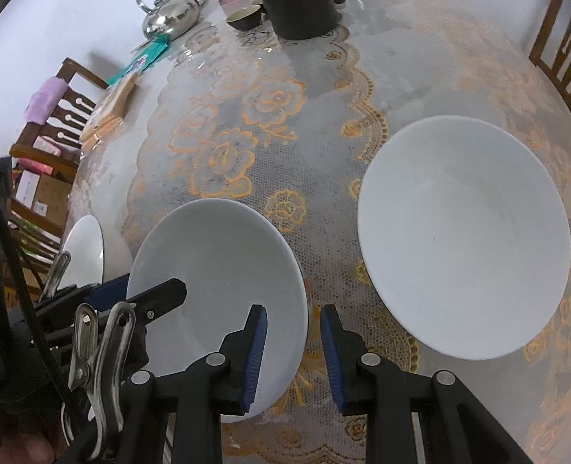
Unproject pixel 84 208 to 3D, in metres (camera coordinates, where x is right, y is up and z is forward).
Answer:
(-0.345, 0.046, 0.327)

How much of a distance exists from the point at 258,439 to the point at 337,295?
0.441 feet

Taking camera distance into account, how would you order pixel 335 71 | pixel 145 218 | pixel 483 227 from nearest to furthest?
1. pixel 483 227
2. pixel 335 71
3. pixel 145 218

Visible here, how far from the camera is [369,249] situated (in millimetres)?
104

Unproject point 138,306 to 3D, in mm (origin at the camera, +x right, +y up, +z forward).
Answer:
(-84, -40, 120)

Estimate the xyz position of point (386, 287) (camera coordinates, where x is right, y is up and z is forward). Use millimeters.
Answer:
(42, -23, 98)

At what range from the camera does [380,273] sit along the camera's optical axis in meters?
0.100

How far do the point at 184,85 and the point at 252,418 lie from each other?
423mm

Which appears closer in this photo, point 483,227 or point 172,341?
point 483,227

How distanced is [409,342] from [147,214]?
10.89 inches

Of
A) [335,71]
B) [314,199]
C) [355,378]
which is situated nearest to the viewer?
[355,378]

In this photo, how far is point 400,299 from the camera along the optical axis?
0.316ft

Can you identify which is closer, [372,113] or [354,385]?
[354,385]

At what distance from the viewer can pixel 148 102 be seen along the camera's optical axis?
34.0 centimetres

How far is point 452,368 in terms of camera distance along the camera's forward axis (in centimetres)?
12.2

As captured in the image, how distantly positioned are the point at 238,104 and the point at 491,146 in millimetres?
244

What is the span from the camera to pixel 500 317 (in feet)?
0.272

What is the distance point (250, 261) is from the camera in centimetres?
13.9

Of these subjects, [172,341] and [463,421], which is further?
[172,341]

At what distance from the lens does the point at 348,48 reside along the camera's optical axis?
0.756 feet

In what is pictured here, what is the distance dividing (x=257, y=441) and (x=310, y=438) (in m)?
0.045

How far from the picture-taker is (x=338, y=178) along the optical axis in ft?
0.614
